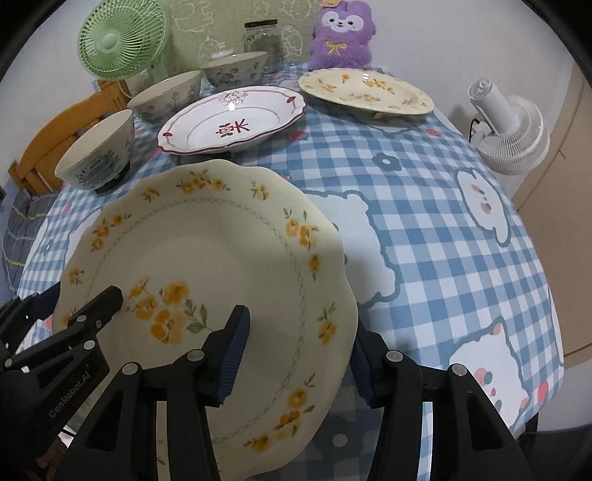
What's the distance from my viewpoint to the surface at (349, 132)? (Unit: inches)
9.1in

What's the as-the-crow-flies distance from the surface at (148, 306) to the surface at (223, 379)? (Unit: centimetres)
9.6cm

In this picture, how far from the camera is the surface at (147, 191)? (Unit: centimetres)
15.2cm

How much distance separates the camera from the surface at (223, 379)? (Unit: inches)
2.8in

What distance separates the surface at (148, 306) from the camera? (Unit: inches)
5.1in

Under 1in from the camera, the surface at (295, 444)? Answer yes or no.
no

